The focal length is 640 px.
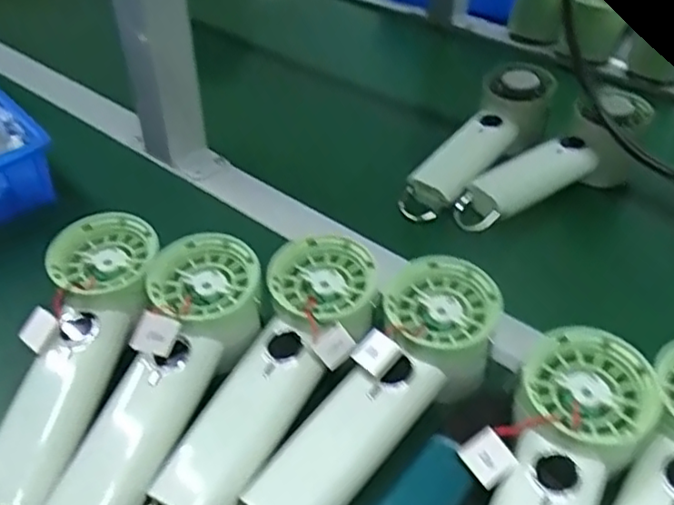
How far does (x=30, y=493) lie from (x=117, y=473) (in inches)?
1.64

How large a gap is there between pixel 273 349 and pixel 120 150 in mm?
435

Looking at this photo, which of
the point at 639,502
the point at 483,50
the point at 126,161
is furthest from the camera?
the point at 483,50

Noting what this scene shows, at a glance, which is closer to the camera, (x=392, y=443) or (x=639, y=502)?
(x=639, y=502)

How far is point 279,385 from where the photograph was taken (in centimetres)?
34.0

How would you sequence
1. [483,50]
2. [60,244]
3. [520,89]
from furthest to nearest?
[483,50] > [520,89] > [60,244]

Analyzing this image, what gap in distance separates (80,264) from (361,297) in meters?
0.168

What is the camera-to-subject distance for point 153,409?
0.328m

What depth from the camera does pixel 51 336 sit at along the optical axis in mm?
350

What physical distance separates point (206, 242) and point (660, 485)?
0.268 meters

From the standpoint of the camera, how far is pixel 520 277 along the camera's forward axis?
1.768 feet

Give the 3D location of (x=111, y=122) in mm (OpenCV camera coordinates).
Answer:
(-289, -167, 818)

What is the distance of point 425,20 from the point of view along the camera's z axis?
0.806 metres

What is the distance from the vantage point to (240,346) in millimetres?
365

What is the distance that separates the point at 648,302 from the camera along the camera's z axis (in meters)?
0.552

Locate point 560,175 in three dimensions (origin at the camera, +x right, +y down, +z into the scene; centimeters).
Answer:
(18.2, -6.2, 52.0)

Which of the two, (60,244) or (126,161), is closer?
(60,244)

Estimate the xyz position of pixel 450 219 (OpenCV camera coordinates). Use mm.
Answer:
(91, -27, 514)

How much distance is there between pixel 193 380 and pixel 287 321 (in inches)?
2.39

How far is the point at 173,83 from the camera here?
499 millimetres

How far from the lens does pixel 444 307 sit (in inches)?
14.19

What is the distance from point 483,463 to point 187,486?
14.2cm

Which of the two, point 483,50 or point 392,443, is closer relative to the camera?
point 392,443
